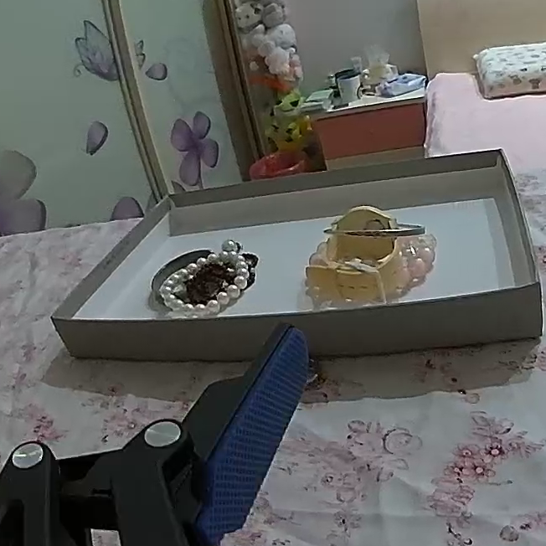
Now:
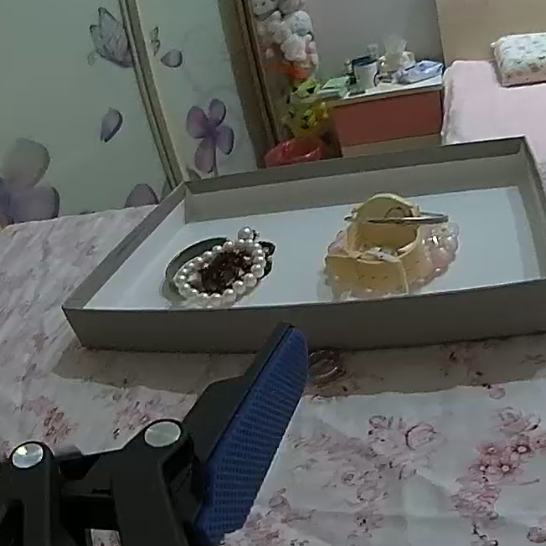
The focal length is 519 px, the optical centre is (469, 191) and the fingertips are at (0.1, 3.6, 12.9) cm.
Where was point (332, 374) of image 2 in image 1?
[312, 381]
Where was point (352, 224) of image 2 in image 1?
[332, 236]
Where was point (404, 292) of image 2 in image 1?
[381, 302]
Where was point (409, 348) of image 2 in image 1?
[387, 356]
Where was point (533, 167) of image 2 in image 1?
[509, 179]
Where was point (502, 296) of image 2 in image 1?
[477, 305]
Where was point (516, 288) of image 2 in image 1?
[490, 297]
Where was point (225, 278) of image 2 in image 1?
[209, 289]
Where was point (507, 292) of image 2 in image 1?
[482, 301]
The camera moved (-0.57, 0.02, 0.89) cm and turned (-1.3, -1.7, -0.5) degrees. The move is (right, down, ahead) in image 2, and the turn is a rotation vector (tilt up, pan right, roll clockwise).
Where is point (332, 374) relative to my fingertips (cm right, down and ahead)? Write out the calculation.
Same point in image 1: (312, 381)
Lens distortion: too large to triangulate
Depth by eye ≈ 24.8 cm
Right of the camera ≈ -7.1 cm
Down from the camera ≈ 9.4 cm
Offset = (right, down, depth) - fingertips = (-7.1, 9.4, 24.8) - (0.1, 3.6, 12.9) = (-7.2, 5.8, 11.9) cm
Between the fingers? no
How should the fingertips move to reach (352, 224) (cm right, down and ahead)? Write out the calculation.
Same point in image 1: (332, 236)
Lens distortion: small
With the camera's turn undone = (332, 236) rotated by (1.3, 1.7, 0.5) degrees = (348, 223)
Shift in x = 348 - 352 = -4 px, too small to triangulate
Depth by eye ≈ 32.9 cm
Right of the camera = (x - centre x) * depth / focal length = (352 - 469) * 32.9 / 519 = -7.4 cm
Down from the camera = (y - centre y) * depth / focal length = (224 - 191) * 32.9 / 519 = 2.1 cm
Offset = (right, down, depth) - fingertips = (-7.4, 2.1, 32.9) - (0.1, 3.6, 12.9) = (-7.5, -1.5, 20.0) cm
Between the fingers? no
